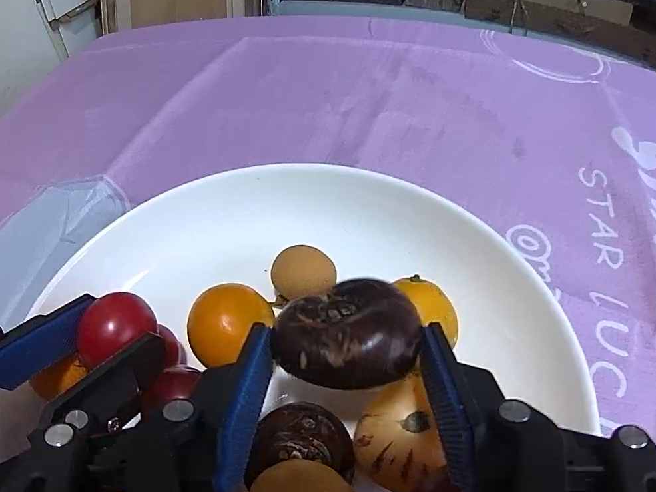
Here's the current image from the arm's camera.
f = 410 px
Input: If the image is split into two equal columns numbered 0 and 1 from the left, which holds the white plate located at (x=219, y=228), column 0 or column 1?
Output: column 0
Input: If the purple printed cloth located at (x=626, y=183) were slid sideways to the nearer side edge of the photo, which edge would it reach, right or left?
Output: right
Input: If the frame stays fixed, which way must the picture move to put the white plate located at (x=219, y=228) in the centre, left or right?
Output: right
Input: Which would survive longer if the image were gradually cropped from the left: the dark fruit located at (x=356, y=336) or the tomato located at (x=116, y=318)?
Output: the dark fruit
